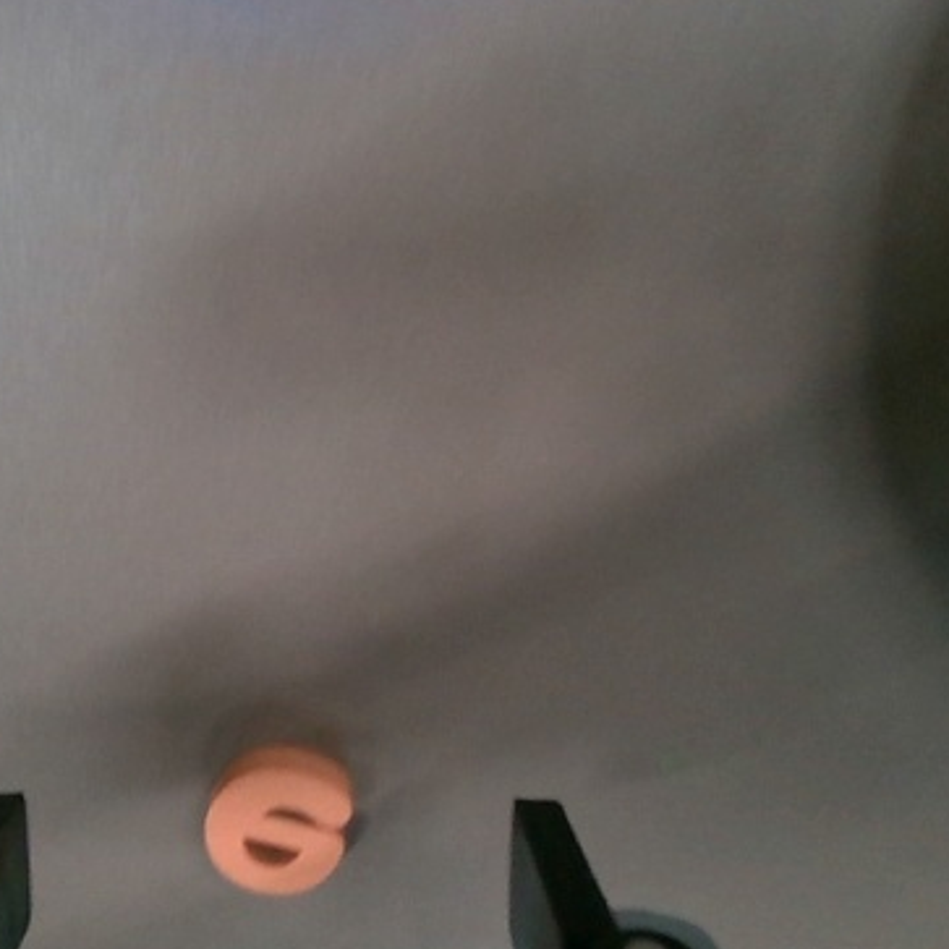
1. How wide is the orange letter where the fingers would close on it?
Somewhere near 2.6 centimetres.
